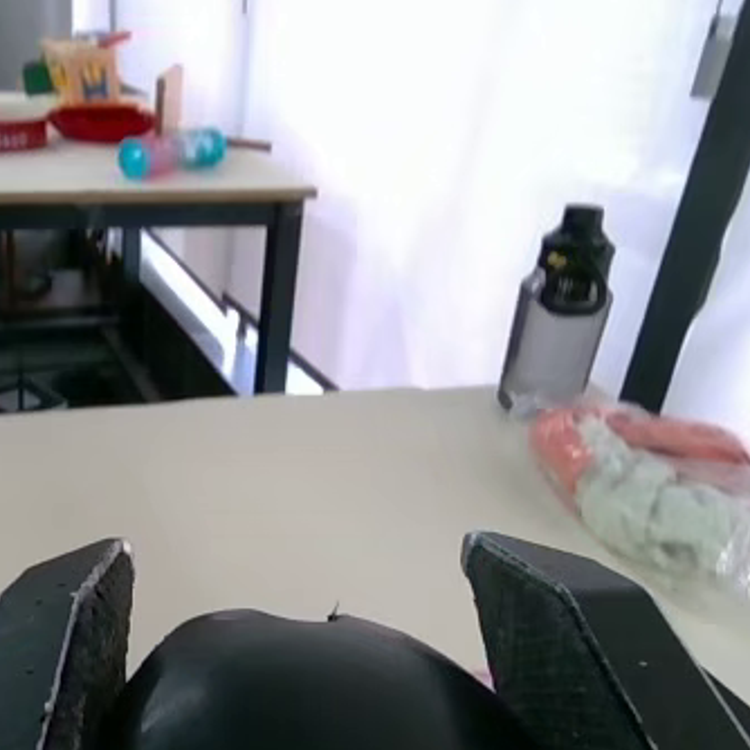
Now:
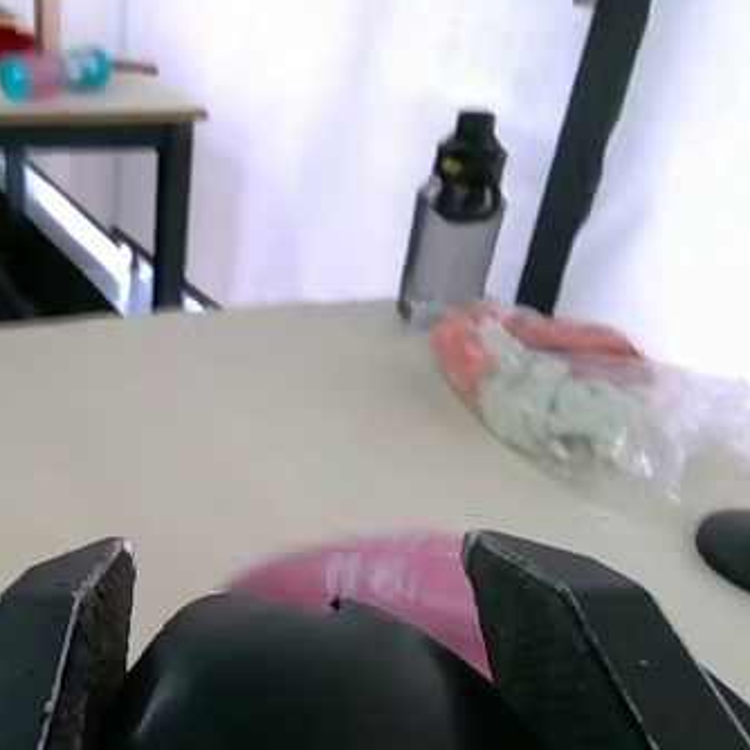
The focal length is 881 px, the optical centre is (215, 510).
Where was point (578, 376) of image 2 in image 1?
[683, 480]
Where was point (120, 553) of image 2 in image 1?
on the gripper
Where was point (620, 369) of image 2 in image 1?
[730, 475]
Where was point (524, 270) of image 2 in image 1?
[630, 368]
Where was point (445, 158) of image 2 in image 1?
[550, 252]
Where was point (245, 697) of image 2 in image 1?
on the gripper
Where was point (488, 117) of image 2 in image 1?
[596, 212]
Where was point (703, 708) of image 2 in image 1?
on the gripper
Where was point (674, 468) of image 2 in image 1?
out of view
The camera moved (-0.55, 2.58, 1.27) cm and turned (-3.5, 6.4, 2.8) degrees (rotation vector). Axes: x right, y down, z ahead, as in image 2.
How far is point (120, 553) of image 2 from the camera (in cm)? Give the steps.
Match in image 1: it moves with the camera, so can't triangulate
Depth by eye ≈ 9.2 cm
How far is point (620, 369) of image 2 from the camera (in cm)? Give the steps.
Match in image 1: (730, 475)
Lens distortion: too large to triangulate
Depth by eye ≈ 67.7 cm
